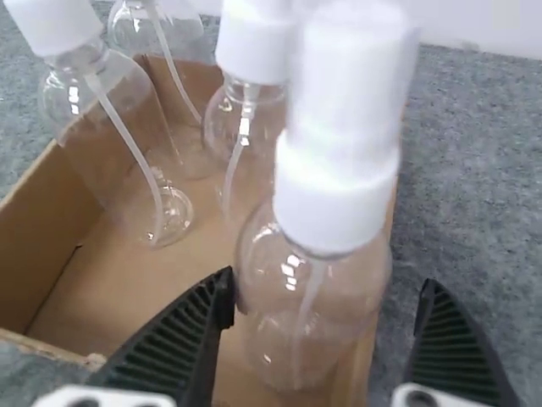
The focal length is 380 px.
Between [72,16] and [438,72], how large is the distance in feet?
0.93

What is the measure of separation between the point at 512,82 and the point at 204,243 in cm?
28.2

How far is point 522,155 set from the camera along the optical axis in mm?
276

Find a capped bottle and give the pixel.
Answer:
(326, 212)

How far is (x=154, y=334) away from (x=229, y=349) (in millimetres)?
117

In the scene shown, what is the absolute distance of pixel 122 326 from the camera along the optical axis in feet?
0.71

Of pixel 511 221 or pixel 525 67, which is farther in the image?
pixel 525 67

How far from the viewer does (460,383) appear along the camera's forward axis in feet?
0.25

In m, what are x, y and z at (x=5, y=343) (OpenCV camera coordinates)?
(-0.147, 0.075, 0.204)

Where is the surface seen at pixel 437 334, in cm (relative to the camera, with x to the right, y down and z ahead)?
(3.9, 3.2, 9.3)

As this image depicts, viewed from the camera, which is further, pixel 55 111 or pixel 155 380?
pixel 55 111

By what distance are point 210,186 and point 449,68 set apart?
0.746 feet

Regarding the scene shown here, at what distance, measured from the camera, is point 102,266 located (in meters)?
0.24

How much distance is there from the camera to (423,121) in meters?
0.30

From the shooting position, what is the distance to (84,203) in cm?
23.9

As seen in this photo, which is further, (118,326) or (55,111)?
(118,326)

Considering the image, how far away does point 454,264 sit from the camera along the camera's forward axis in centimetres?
22.8

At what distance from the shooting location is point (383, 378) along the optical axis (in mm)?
195
